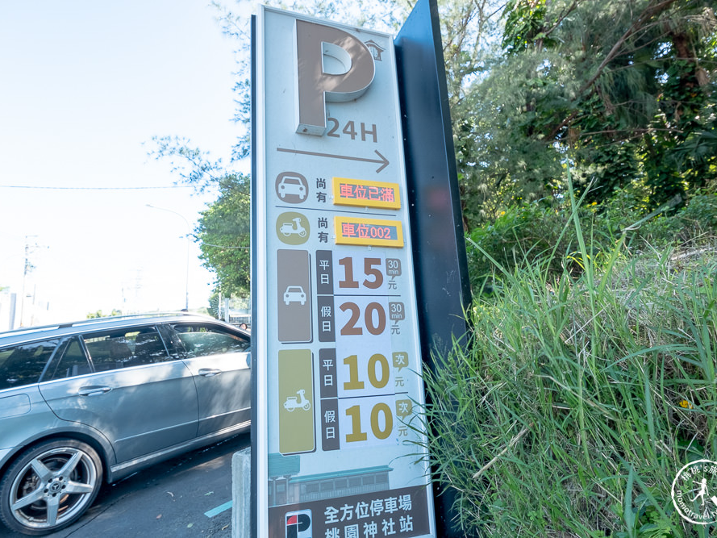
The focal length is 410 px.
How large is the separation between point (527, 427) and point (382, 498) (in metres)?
1.06

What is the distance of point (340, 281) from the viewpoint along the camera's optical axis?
209 cm

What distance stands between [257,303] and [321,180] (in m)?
0.75

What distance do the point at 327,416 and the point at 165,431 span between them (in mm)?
2477

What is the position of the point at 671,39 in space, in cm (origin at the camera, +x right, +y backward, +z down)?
(516, -689, -380)

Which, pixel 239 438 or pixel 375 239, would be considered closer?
pixel 375 239

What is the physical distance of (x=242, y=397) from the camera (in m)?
4.31

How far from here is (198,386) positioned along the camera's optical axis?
3.93 metres

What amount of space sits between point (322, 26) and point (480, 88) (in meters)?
4.84

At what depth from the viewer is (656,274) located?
4.02 feet

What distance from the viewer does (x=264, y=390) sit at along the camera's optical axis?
6.00ft

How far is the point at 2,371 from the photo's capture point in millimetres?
3080

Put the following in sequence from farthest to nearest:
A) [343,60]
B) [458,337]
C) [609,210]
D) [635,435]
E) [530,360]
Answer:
[609,210]
[343,60]
[458,337]
[530,360]
[635,435]

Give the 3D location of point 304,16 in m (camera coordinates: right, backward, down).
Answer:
(-0.32, -2.39, -1.48)

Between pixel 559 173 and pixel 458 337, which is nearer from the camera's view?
pixel 458 337

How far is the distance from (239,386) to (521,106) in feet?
18.8

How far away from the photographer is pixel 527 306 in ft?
4.23

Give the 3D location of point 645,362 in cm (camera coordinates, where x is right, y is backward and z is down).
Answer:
(68, -99, 22)

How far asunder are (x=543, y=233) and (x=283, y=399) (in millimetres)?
2833

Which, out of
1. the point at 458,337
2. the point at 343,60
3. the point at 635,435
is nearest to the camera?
the point at 635,435

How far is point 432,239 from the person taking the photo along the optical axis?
2208 mm

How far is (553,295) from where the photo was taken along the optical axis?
1.32 metres

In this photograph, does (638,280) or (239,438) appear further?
(239,438)
